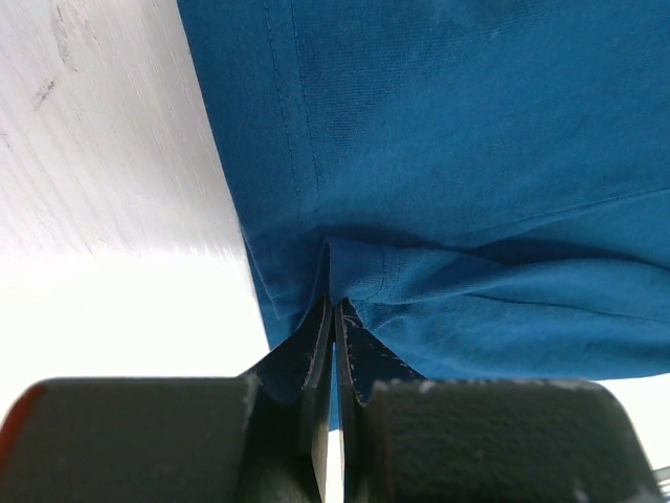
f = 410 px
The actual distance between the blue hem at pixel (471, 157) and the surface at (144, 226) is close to 4.8 inches.
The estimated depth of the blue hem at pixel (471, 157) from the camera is 6.2 inches.
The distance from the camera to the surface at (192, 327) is 7.0 inches.
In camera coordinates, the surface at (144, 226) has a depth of 5.7 inches.
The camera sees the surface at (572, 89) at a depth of 5.8 inches.
